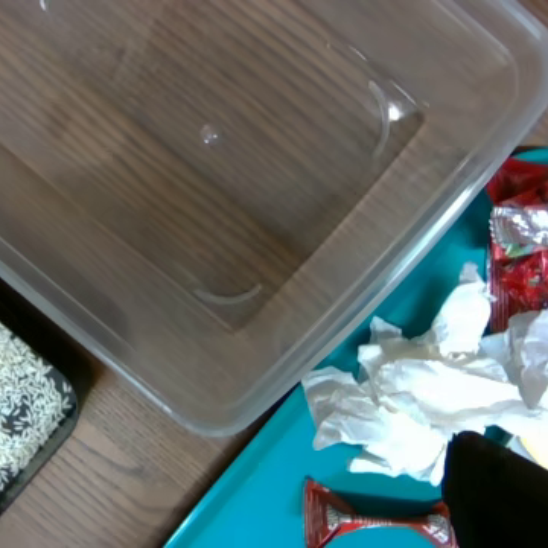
[request] Suppose the red foil wrapper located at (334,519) stays put and the white tissue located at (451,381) is blown toward it. Would the white tissue drift to the right in the photo?
[reply] no
[request] Suppose the image is cut in two down the middle and only the left piece is saved. Is the white tissue in the saved piece?
[reply] no
[request] Cutting away the image from the top down, is the red foil wrapper gone before the white tissue?
[reply] no
